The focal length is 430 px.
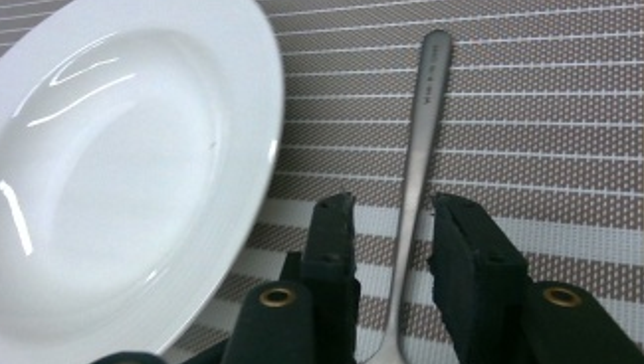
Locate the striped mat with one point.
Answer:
[549, 111]

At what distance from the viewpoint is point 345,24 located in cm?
21.1

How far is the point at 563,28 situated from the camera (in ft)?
0.539

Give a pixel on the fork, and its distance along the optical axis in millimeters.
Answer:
(411, 220), 156 millimeters

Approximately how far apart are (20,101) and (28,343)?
0.134m

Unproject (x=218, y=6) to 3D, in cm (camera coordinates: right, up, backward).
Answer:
(-4.6, 7.8, -20.0)

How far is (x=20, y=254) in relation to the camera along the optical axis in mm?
221

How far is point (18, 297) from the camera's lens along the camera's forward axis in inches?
8.01

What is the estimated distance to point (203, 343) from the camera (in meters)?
0.174

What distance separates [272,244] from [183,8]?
123mm

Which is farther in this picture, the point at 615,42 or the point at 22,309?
the point at 22,309

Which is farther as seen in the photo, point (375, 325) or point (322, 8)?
point (322, 8)

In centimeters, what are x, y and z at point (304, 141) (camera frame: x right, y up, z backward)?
(-0.7, 1.8, -19.3)

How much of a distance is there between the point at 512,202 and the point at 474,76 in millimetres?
57

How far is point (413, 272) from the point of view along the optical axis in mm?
151

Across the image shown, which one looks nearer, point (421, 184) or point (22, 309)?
point (421, 184)

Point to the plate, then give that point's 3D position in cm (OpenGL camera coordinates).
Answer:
(106, 161), at (-10.9, 1.0, -22.9)

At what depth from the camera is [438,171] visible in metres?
0.162

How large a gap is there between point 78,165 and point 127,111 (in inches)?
1.51

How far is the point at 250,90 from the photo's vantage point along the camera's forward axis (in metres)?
0.173
